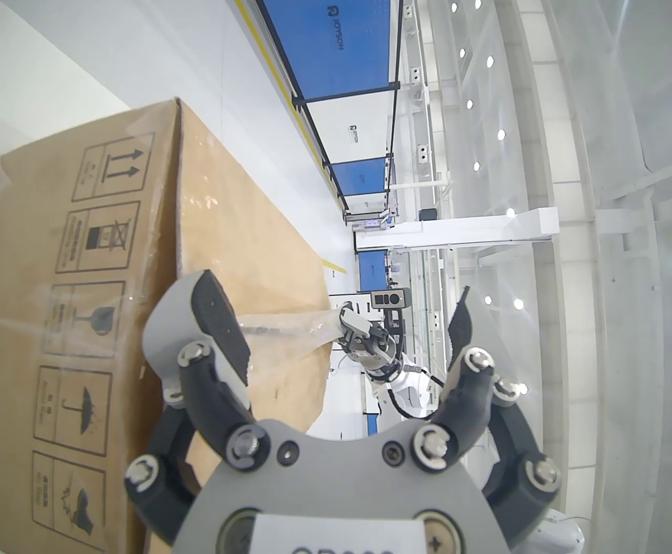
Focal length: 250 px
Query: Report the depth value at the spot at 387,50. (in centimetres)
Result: approx. 204.3 centimetres
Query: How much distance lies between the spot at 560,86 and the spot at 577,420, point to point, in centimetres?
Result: approx. 525.6 centimetres
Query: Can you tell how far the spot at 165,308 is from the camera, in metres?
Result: approx. 0.079 metres
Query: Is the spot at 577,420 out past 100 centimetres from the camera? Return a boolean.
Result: true
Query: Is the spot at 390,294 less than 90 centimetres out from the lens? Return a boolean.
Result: true
